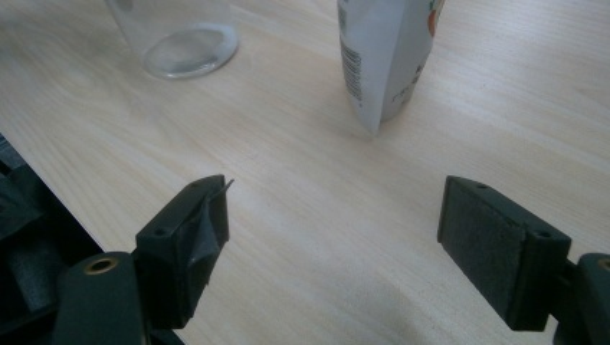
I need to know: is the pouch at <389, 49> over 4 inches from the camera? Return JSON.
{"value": true}
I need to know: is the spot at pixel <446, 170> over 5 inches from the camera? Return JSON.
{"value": true}
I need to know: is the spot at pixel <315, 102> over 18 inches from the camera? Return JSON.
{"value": false}
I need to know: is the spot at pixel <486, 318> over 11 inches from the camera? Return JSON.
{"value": false}
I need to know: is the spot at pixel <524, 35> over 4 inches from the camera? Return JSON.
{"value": true}
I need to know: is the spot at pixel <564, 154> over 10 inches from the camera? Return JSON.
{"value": false}
